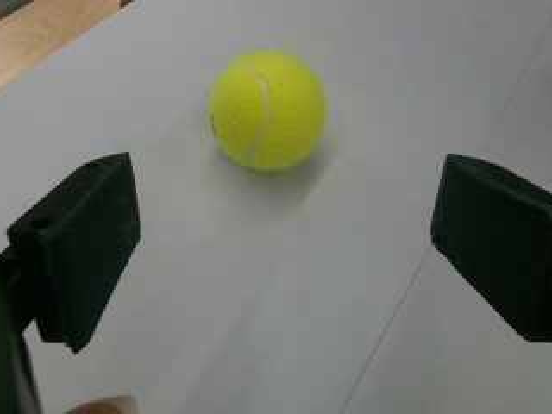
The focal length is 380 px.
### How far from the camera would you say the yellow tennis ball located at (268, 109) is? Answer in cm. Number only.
19

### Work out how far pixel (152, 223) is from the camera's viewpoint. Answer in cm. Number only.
21

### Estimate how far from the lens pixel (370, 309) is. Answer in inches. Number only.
8

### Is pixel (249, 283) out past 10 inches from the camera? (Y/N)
N.

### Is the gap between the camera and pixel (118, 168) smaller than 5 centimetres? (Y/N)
N.

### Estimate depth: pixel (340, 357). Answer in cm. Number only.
18

